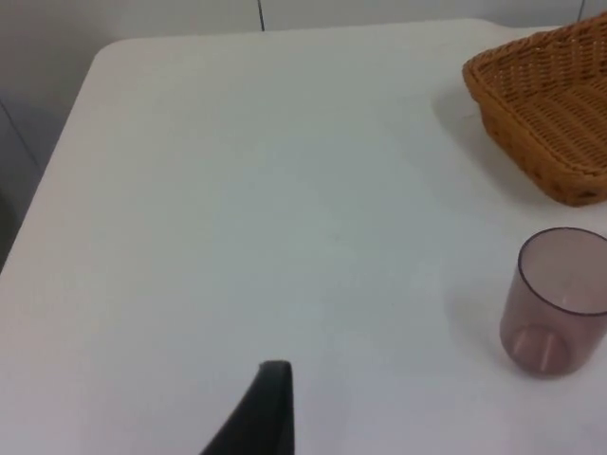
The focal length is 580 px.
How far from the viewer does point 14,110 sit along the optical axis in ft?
2.719

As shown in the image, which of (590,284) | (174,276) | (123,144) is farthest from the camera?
(123,144)

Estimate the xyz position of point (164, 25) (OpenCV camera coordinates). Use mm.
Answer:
(-181, -270, 744)

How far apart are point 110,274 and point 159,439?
161 mm

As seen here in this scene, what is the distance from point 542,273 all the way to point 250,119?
0.355 metres

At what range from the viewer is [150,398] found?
425 millimetres

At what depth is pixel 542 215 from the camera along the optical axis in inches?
20.39

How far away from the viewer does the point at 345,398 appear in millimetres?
416

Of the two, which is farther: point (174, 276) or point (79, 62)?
point (79, 62)

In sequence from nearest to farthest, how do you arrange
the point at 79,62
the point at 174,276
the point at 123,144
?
the point at 174,276
the point at 123,144
the point at 79,62

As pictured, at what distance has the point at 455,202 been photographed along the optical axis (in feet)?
1.756

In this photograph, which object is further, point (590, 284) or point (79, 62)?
point (79, 62)

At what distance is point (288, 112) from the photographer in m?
0.641

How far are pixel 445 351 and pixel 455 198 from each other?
0.535ft

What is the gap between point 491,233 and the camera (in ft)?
1.666

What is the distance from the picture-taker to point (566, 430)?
39.1 centimetres

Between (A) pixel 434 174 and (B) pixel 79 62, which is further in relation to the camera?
(B) pixel 79 62

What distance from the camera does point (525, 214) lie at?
52.0 centimetres

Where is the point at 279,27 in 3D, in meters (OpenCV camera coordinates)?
(-0.036, -0.270, 0.752)

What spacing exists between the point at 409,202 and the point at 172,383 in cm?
26.3

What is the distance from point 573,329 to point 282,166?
319 mm

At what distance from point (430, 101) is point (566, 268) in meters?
0.292

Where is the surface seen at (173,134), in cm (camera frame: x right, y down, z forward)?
(-14.4, -11.2, 62.8)
